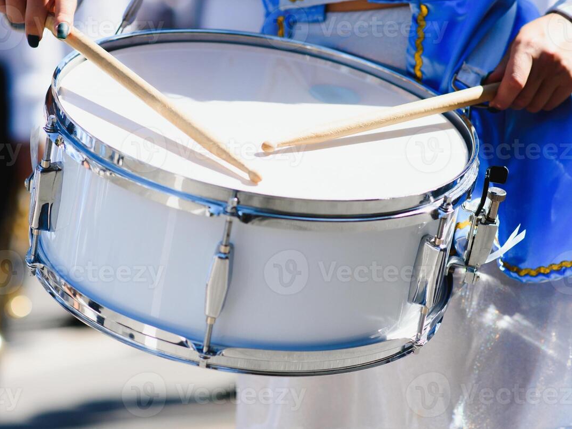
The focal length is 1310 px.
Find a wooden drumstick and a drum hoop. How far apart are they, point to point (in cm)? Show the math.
Wooden drumstick: pixel (130, 83), depth ≈ 113.4 cm
Drum hoop: pixel (249, 199), depth ≈ 105.3 cm
Offset in the image plane ≈ 14.6 cm
Depth offset = 113.4 − 105.3 = 8.1 cm
Distance = √(offset in the image plane² + depth offset²) = √(14.6² + 8.1²) = 16.7 cm
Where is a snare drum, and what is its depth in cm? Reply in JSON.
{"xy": [235, 232], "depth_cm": 106.8}
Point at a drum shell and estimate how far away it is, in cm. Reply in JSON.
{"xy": [260, 281], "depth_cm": 108.7}
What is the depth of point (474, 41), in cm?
126.3
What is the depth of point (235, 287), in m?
1.090
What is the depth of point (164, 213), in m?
1.073
